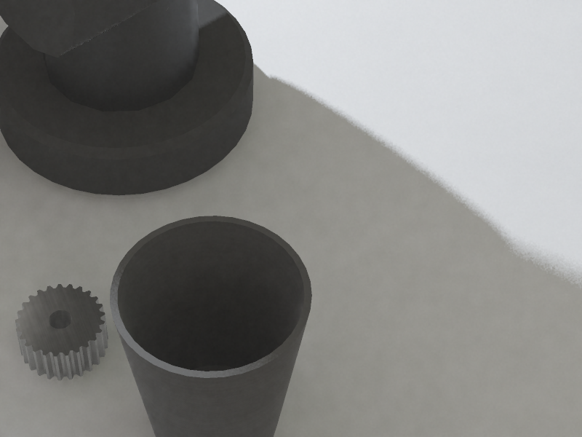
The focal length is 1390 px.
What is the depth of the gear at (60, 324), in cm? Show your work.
Actual size: about 4.2 cm
Endpoints: (56, 288), (68, 377)
Size in the image = sqrt((68 - 56)^2 + (377 - 288)^2) = 90 px
Depth = focal length * actual size / size in the image = 1390 * 4.2 / 90 = 64.9 cm
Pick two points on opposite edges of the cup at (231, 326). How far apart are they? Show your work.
Actual size: about 7.4 cm
Endpoints: (116, 326), (305, 326)
Size in the image = 305 - 116 = 189 px
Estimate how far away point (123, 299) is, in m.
0.565
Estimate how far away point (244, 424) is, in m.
0.575
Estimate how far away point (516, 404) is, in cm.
63.6
